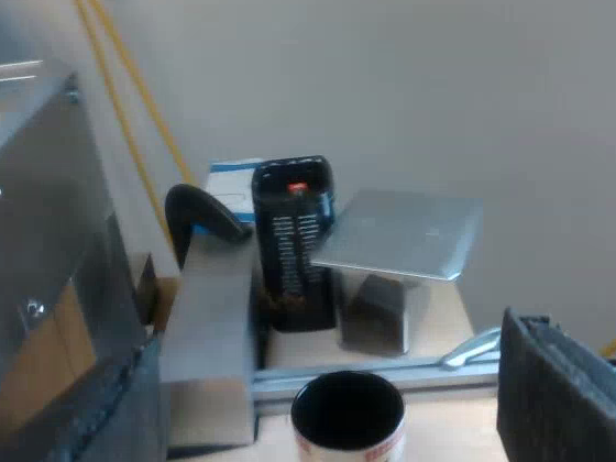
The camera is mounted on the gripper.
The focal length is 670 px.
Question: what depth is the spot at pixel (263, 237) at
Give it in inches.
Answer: Its depth is about 27.0 in.

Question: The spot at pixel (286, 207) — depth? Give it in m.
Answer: I'd estimate 0.666 m.

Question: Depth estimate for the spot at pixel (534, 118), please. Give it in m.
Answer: About 1.192 m.

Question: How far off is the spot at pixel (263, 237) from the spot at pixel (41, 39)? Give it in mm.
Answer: They're about 681 mm apart.

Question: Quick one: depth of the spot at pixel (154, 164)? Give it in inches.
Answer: Close to 49.3 in.

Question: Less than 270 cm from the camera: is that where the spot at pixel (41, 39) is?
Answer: Yes.

